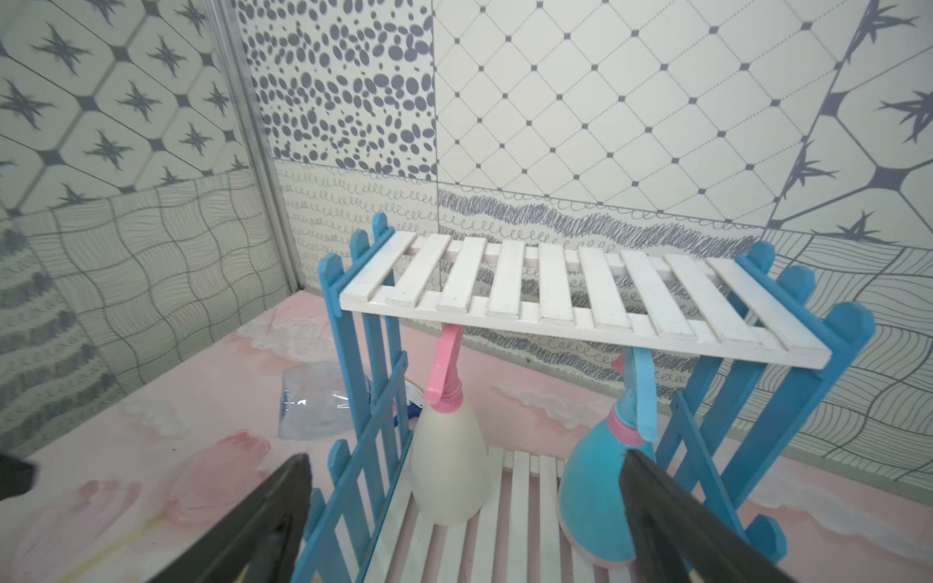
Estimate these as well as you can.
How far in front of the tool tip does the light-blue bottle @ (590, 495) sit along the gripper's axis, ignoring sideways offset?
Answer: Approximately 0.116 metres
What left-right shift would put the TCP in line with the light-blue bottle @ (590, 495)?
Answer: Right: 0.110 metres
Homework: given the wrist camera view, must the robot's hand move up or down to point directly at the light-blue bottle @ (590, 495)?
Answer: Down
